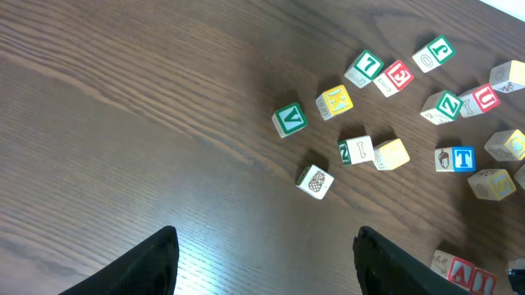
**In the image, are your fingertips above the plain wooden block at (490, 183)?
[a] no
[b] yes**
a

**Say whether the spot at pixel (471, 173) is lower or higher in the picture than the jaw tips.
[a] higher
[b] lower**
a

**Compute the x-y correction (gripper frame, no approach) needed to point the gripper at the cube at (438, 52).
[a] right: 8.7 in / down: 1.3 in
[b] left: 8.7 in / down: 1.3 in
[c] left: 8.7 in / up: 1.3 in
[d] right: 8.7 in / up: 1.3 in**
d

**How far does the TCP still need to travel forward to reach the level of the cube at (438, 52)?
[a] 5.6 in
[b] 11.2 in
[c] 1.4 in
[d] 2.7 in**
b

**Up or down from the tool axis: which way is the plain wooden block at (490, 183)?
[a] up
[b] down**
b

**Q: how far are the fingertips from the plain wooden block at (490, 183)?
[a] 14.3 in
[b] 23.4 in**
a

